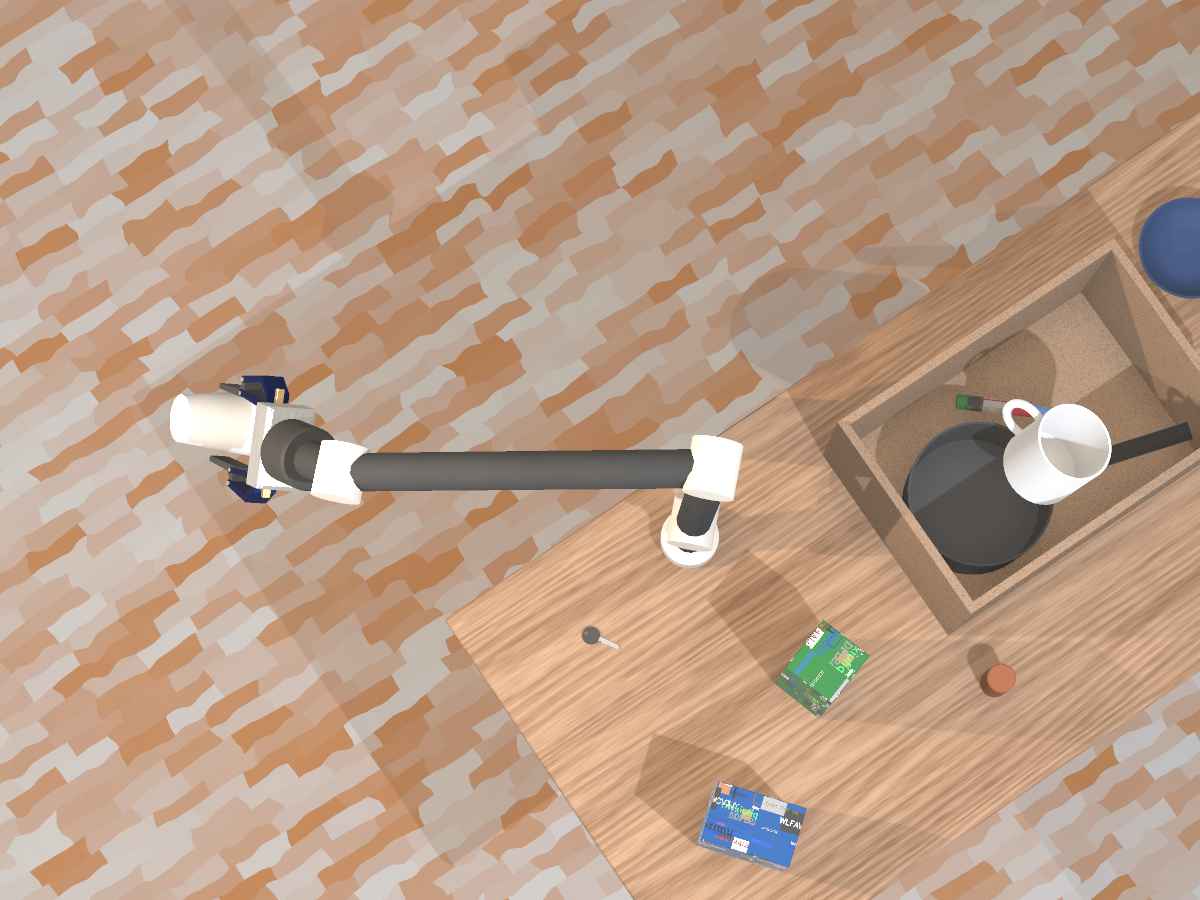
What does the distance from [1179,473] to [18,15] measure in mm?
2067

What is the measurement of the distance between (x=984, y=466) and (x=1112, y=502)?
157mm

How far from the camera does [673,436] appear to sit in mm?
4543

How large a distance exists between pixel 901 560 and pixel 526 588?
1.451 ft

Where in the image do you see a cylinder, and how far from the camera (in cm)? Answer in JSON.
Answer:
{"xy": [998, 680], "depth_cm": 353.1}

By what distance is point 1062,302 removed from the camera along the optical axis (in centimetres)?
365.0

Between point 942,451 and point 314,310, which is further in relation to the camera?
point 314,310

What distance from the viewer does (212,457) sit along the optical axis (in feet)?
11.212

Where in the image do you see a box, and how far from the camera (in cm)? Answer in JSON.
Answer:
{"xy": [821, 669], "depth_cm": 339.9}

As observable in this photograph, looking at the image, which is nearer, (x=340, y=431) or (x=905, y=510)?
(x=905, y=510)

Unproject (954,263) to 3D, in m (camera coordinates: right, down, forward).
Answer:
(0.532, -0.280, 4.589)

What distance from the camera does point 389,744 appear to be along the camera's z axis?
4.465 meters

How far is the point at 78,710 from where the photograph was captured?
447.2 cm

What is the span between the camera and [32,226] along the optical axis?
4.593 meters

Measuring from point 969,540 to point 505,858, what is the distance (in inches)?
43.84

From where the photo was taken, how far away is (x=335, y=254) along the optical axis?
4588 mm

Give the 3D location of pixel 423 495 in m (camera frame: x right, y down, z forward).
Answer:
(-0.261, 0.067, 4.527)

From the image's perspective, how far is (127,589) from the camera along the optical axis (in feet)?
14.770

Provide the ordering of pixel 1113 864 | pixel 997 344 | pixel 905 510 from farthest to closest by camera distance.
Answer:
pixel 1113 864
pixel 997 344
pixel 905 510
